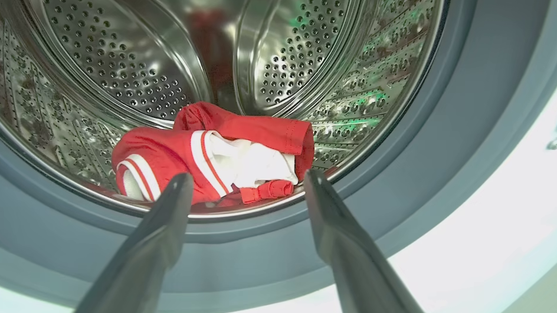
Q: Please report the distance between the lens and the clothes @ (x=215, y=155).
A: The clothes @ (x=215, y=155) appear at a camera distance of 26.1 centimeters.
Q: Can you tell how far the spot at (x=248, y=191) is from the camera?
A: The spot at (x=248, y=191) appears at a camera distance of 27.2 centimeters.
Q: Tell me the distance from the camera to the spot at (x=456, y=150).
A: The range from the camera to the spot at (x=456, y=150) is 17.9 centimeters.
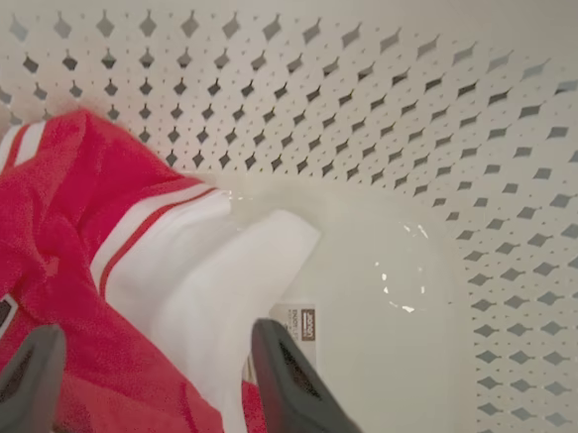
Q: Please report the distance between the lens and the spot at (x=380, y=212).
A: The spot at (x=380, y=212) appears at a camera distance of 24.0 centimeters.
Q: Can you tell how far the spot at (x=399, y=329) is from the camera?
A: The spot at (x=399, y=329) appears at a camera distance of 23.7 centimeters.
Q: Tell me the distance from the camera to the spot at (x=285, y=315).
A: The range from the camera to the spot at (x=285, y=315) is 22.6 centimeters.
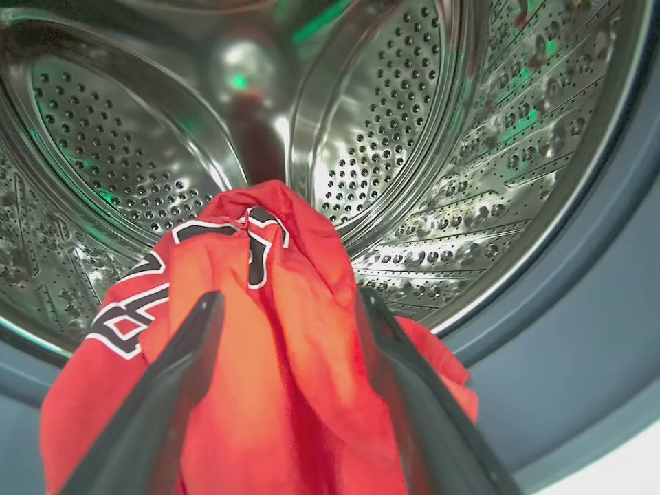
Q: Please report the distance between the lens and the spot at (x=92, y=84).
A: The spot at (x=92, y=84) appears at a camera distance of 31.2 centimeters.
Q: Can you tell how far the spot at (x=328, y=40) is from the camera?
A: The spot at (x=328, y=40) appears at a camera distance of 33.9 centimeters.
Q: Tell me the distance from the camera to the steel drum @ (x=122, y=138).
A: The range from the camera to the steel drum @ (x=122, y=138) is 34.1 centimeters.
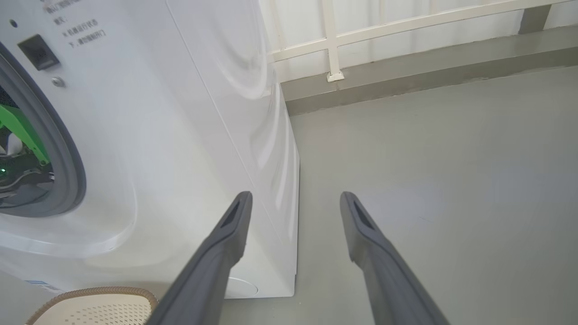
Q: Please report the distance between the lens and the white railing @ (x=332, y=44).
A: The white railing @ (x=332, y=44) appears at a camera distance of 81.1 centimeters.
Q: Can you tell how far the spot at (x=434, y=208) is from the camera?
A: The spot at (x=434, y=208) appears at a camera distance of 45.2 centimeters.
Q: Tell me the distance from the camera to the grey gasket @ (x=68, y=158).
A: The range from the camera to the grey gasket @ (x=68, y=158) is 21.0 centimeters.
